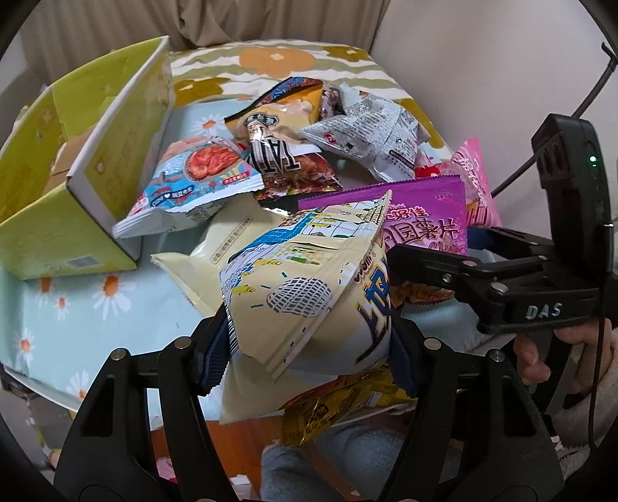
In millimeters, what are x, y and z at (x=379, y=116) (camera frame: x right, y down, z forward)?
(63, -109, 189)

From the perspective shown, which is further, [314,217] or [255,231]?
[255,231]

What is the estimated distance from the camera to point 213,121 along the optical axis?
0.307 m

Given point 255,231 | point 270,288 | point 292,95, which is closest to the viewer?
point 270,288

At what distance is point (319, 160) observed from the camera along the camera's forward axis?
0.210m

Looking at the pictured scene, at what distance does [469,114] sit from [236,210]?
890 mm

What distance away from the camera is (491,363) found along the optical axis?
0.181ft

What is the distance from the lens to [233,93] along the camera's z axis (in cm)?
63.9

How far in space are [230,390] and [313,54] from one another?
1141 millimetres

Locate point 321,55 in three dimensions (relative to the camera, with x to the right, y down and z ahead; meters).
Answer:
(0.054, -0.834, 0.855)

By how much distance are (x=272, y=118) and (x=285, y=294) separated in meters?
0.187

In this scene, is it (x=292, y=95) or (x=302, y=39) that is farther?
(x=302, y=39)

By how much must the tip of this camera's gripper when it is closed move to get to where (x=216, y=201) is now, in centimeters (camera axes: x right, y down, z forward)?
(-5.9, -5.8, 1.2)

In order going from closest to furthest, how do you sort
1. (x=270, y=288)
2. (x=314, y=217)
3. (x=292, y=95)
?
(x=270, y=288)
(x=314, y=217)
(x=292, y=95)

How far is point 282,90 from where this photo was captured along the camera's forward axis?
24.4cm

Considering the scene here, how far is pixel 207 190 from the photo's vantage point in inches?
5.63

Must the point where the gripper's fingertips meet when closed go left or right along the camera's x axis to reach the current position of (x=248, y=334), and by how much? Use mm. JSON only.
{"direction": "left", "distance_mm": 22}

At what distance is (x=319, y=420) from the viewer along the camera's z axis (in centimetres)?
10.4

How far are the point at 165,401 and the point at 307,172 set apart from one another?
195 millimetres

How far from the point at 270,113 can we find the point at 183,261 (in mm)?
161

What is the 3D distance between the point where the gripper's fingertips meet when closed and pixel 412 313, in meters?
0.120

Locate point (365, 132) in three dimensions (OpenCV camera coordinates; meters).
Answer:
(0.048, -0.091, 0.188)

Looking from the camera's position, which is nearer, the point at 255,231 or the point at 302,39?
the point at 255,231

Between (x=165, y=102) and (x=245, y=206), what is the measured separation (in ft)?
0.849

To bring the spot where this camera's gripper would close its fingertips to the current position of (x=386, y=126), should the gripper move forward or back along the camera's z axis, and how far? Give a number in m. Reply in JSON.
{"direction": "forward", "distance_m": 0.057}

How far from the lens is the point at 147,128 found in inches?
8.07

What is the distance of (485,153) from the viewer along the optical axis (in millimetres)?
609
